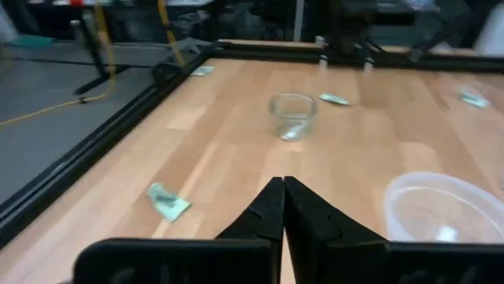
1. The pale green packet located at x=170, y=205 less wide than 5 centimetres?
Yep
